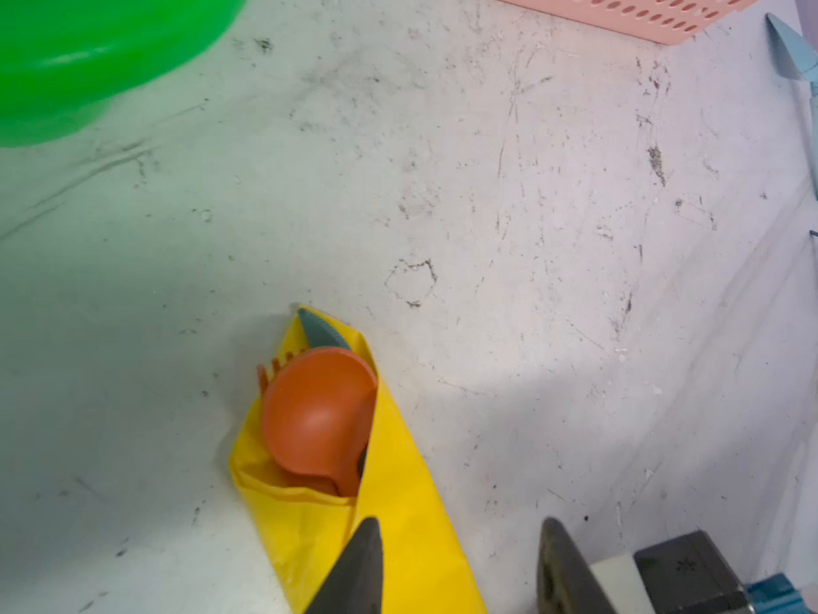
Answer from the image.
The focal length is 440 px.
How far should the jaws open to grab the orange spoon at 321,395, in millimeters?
37 mm
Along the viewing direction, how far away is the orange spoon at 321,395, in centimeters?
14.8 cm
